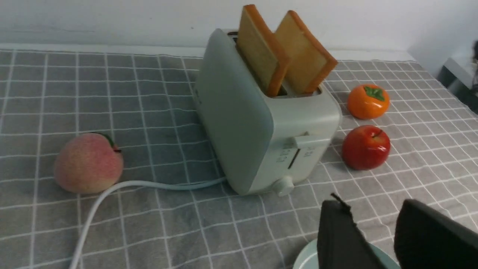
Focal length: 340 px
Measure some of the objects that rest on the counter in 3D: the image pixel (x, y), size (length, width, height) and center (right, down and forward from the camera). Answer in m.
1. peach: [89, 163]; [0.076, 0.053, 0.072]; [-0.187, 0.045, 0.426] m

